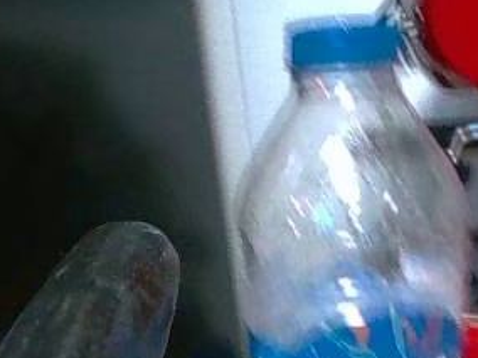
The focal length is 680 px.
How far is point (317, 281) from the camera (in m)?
0.16
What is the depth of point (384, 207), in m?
0.16
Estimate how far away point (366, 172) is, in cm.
16.5
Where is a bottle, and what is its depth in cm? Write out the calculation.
Location: (354, 237)
Opposite edges: (243, 315), (462, 315)
Size in pixels = 462 − 243 = 219 px
Actual size ≈ 5.6 cm
Depth = focal length × actual size / size in pixels = 680 × 5.6 / 219 = 17.4 cm
